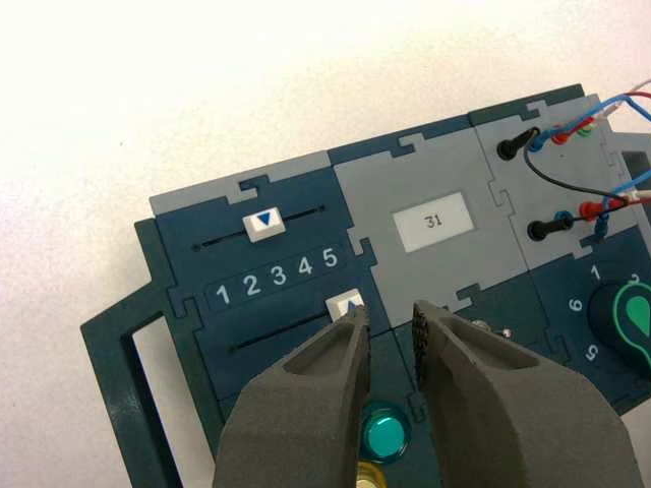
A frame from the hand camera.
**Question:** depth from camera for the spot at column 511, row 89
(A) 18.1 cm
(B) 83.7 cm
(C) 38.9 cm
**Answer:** (C) 38.9 cm

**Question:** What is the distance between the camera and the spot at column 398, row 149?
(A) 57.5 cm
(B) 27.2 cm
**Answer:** (B) 27.2 cm

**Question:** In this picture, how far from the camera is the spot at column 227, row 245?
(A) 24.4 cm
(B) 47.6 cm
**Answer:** (A) 24.4 cm

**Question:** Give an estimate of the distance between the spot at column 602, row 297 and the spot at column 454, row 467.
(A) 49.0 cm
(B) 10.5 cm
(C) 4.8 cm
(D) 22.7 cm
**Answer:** (D) 22.7 cm

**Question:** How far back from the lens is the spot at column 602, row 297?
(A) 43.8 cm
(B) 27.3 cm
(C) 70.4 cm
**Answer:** (B) 27.3 cm

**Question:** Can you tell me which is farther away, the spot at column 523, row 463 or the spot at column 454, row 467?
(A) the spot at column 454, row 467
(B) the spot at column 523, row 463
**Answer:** (A) the spot at column 454, row 467

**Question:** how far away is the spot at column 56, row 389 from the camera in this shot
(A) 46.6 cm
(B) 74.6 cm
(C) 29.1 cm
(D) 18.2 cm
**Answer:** (C) 29.1 cm

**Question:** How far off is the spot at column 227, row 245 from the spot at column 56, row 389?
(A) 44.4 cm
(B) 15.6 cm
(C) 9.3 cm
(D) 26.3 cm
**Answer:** (B) 15.6 cm

